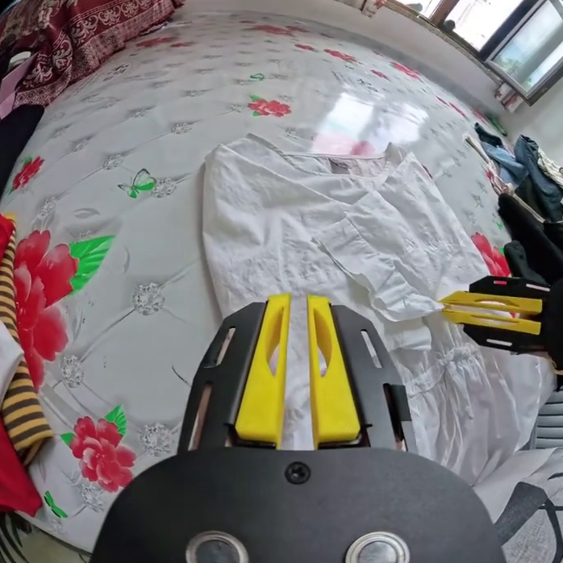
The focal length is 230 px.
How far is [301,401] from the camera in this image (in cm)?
19.9

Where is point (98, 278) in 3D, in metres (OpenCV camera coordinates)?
(-0.199, -0.006, 0.204)

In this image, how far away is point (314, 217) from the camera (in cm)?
28.0

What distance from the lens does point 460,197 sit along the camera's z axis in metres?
0.400

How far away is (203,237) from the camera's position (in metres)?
0.242

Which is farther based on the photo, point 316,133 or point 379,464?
point 316,133

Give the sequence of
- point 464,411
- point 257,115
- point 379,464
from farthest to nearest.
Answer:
point 257,115 → point 464,411 → point 379,464

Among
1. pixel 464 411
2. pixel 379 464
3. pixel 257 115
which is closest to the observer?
pixel 379 464

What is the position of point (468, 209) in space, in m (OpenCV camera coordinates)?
(0.416, -0.173, 0.391)

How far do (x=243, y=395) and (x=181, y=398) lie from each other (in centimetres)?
15.5

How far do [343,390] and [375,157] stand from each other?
42.9cm

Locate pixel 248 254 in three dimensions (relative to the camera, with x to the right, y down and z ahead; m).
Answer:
(-0.037, -0.029, 0.245)

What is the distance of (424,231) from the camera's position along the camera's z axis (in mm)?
320

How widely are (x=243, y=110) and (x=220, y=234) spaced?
0.912 feet

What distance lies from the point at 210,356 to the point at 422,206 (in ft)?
1.353

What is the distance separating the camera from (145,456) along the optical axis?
6.00 inches

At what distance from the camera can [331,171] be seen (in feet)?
1.065

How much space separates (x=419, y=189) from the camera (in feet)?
1.179

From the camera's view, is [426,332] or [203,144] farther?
[203,144]

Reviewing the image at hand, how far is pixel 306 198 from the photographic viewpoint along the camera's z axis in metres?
0.289

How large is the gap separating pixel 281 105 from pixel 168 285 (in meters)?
0.404

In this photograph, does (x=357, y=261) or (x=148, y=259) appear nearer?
(x=148, y=259)

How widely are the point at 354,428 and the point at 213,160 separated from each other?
30.0cm
